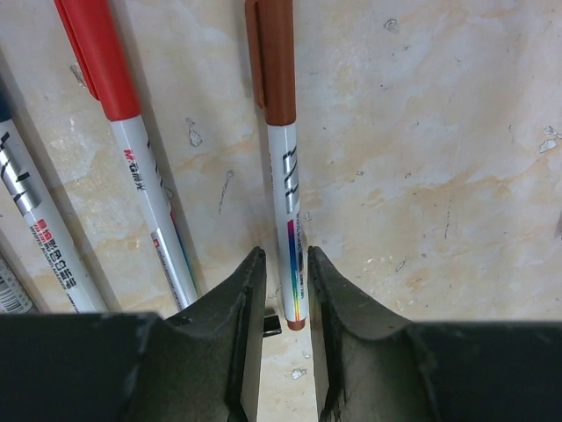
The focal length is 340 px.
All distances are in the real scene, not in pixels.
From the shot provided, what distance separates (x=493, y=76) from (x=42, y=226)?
17.6cm

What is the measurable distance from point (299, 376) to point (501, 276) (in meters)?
0.127

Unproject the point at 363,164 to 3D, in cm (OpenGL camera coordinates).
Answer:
(3.2, 1.9, -14.1)

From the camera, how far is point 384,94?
129mm

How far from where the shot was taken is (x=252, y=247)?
0.149 metres

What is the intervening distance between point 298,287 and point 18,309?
0.368 feet

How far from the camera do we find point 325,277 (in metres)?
0.106

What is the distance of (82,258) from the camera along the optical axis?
0.448 feet

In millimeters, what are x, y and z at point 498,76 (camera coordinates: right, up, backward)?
(84, 53, -134)

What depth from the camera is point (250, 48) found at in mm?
109

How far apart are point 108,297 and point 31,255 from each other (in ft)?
0.111

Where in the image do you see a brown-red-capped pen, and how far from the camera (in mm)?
[284,175], 125 mm

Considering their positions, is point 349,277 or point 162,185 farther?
point 349,277

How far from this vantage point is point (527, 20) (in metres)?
0.126

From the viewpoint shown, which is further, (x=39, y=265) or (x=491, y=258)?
(x=491, y=258)

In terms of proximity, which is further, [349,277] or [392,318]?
[349,277]

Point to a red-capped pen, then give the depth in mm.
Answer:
[132,149], 112 mm

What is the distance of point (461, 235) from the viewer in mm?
169

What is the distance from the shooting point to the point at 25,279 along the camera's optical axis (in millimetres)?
136
